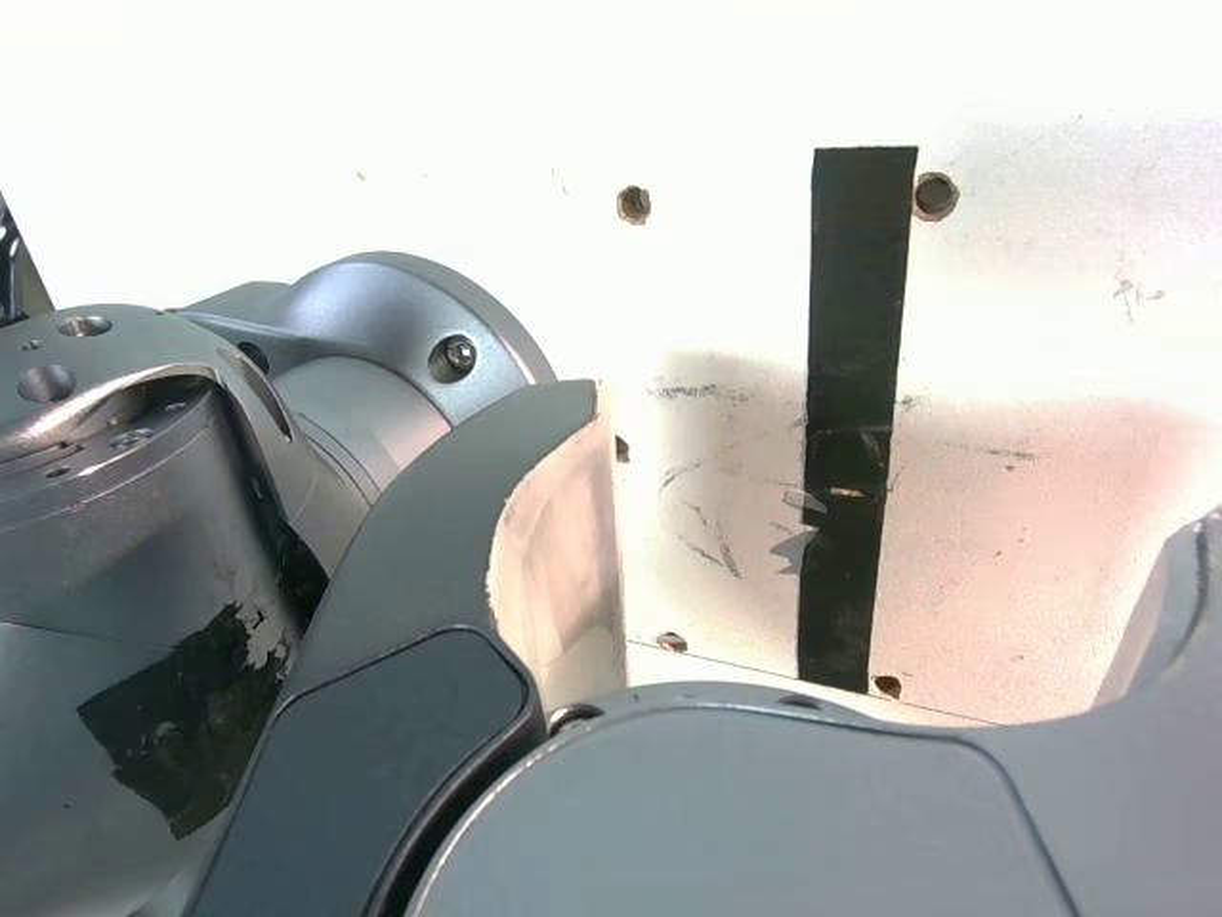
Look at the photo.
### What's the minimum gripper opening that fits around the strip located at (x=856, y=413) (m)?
0.021

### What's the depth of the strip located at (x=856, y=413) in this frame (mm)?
181

